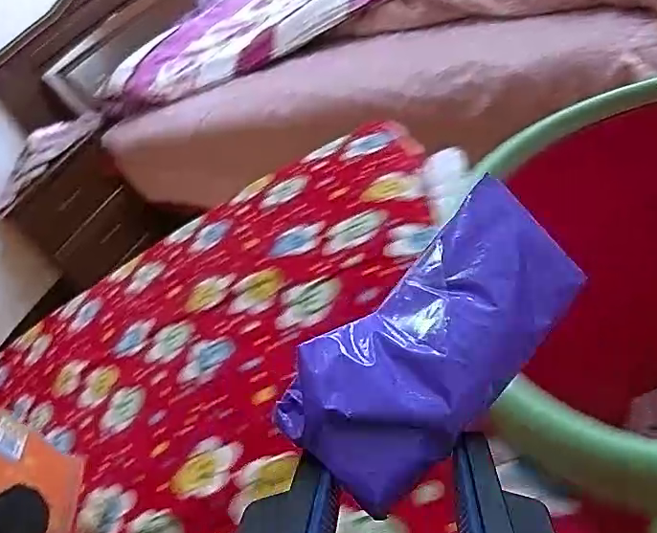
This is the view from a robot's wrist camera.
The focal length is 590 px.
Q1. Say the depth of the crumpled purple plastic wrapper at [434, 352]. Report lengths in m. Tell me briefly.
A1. About 0.11 m from the camera.

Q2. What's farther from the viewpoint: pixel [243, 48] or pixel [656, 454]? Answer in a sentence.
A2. Pixel [243, 48] is deeper.

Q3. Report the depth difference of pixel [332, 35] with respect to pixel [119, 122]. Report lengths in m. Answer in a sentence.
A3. I'd say -0.79 m.

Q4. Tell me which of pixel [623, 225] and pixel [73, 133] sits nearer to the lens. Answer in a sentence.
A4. The closer one is pixel [623, 225].

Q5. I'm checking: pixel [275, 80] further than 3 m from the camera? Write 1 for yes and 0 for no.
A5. 0

